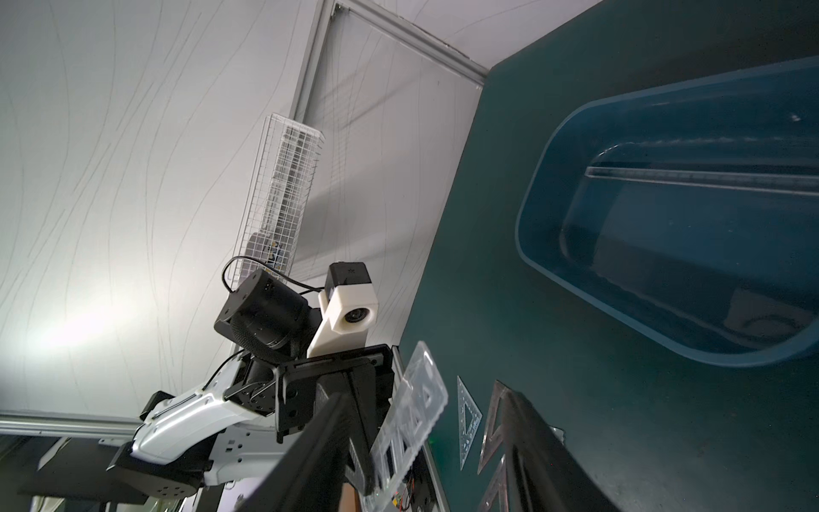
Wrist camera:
Q1. With respect to the gripper, is the box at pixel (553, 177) located on the left or on the right?
A1. right

Q2. If the end effector travels 12 centimetres straight along where it's pointed, does it stop short of the box? Write 1 for yes and 0 for no.
A2. 1

